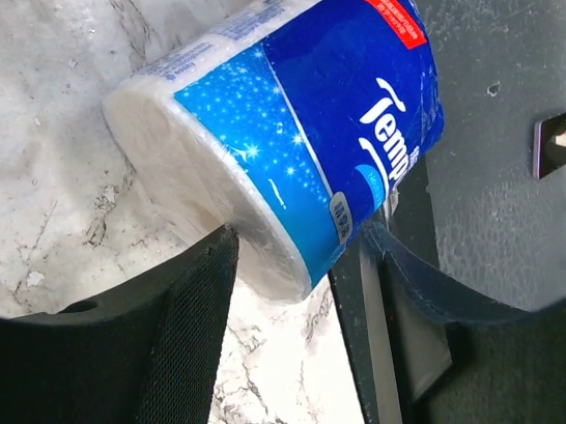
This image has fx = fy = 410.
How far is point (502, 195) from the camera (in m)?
0.46
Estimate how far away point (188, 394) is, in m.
0.09
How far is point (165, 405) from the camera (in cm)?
7.5
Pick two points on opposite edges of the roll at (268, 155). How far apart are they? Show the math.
True size ~ 14.2 cm
Opposite edges: (167, 217), (433, 56)
Size in the image = sqrt((433 - 167)**2 + (217 - 56)**2) = 311 px
